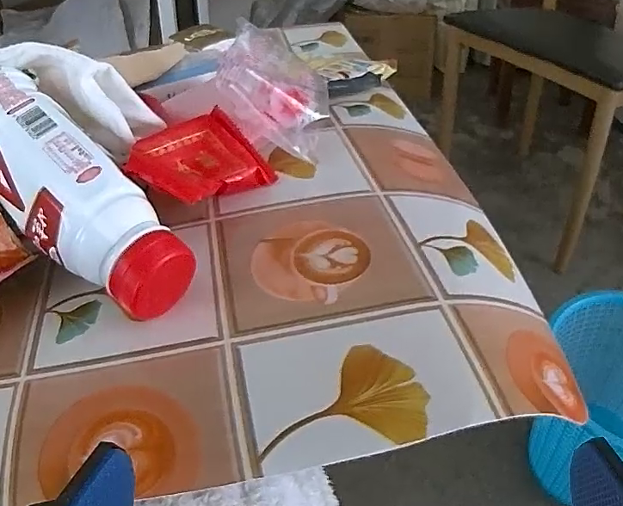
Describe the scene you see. A table with a cover printed with coffee cups and ginkgo leaves has a white bottle, a red packet, clear plastic and other clutter on it. A wooden-legged chair with a dark seat and a blue basket stand on the grey floor to the right.
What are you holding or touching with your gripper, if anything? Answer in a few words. Nothing, the gripper is empty.
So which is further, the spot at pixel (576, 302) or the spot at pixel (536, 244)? The spot at pixel (536, 244)
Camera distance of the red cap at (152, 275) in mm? 216 mm
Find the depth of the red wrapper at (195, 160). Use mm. 296 mm
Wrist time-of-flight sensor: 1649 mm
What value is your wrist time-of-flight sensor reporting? My wrist time-of-flight sensor is reporting 1649 mm.
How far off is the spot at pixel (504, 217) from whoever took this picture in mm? 1096 mm
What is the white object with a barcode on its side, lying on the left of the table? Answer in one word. Bottle
